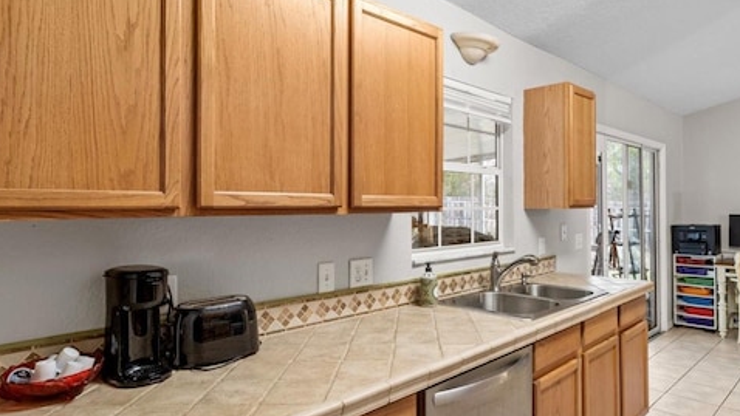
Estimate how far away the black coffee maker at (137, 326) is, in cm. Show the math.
Edges: (138, 265), (137, 387)
Physical span ≈ 32.0 cm
Span in pixels = √((138 − 137)² + (387 − 265)²) = 122 px
Focal length ≈ 470 px
Distance = focal length × physical span / span in pixels = 470 × 32.0 / 122 = 123.3 cm
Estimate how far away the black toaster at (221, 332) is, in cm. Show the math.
Edges: (172, 331), (259, 331)
Physical span ≈ 24.9 cm
Span in pixels = 259 − 172 = 87 px
Distance = focal length × physical span / span in pixels = 470 × 24.9 / 87 = 134.5 cm
